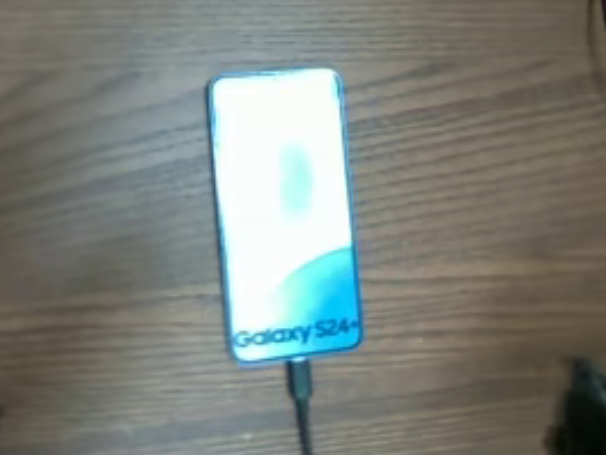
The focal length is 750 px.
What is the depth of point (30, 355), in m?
0.386
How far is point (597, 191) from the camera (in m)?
0.469
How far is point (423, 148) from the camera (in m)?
0.444
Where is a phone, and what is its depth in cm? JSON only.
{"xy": [278, 125], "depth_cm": 41.6}
